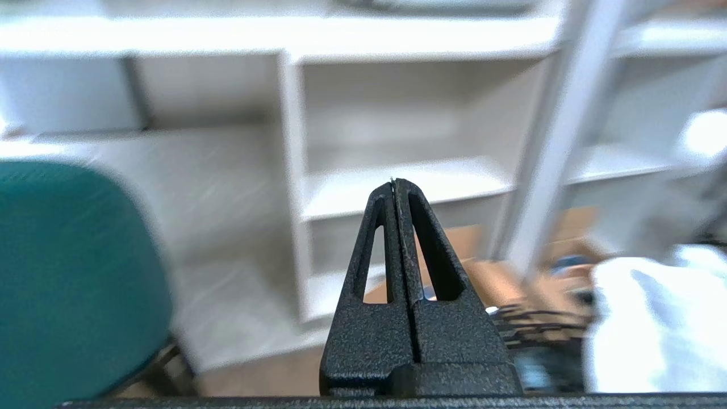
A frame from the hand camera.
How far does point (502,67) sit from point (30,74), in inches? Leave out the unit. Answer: 93.1
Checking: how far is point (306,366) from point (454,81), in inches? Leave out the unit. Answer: 36.1
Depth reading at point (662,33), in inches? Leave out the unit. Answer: 31.5
